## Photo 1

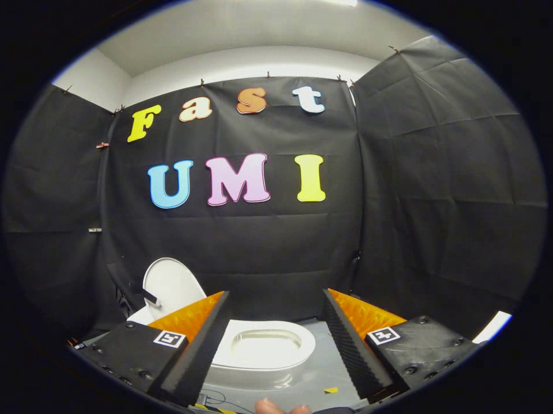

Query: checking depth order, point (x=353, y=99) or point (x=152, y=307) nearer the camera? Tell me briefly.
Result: It's point (x=152, y=307).
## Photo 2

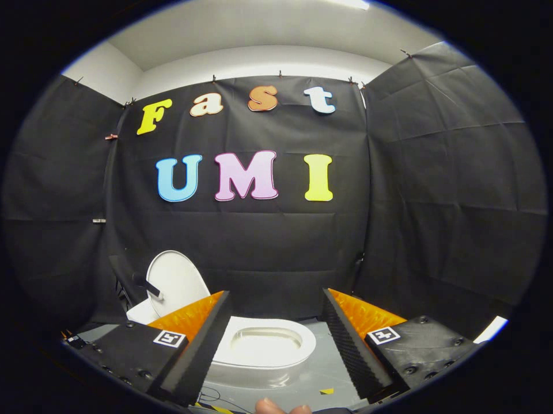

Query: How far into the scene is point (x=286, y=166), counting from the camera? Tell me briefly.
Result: It's roughly 41.7 inches from the lens.
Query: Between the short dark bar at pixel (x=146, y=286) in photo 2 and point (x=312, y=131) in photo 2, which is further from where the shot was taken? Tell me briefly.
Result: Point (x=312, y=131) in photo 2 is farther.
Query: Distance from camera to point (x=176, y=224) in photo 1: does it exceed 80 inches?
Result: no
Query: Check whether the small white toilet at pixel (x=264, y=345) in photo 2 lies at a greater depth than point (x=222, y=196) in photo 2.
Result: no
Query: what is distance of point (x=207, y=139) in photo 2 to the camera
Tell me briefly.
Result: Estimated at 41.7 inches.
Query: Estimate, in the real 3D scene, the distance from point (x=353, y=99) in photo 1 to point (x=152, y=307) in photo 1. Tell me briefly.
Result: Close to 65.5 inches.
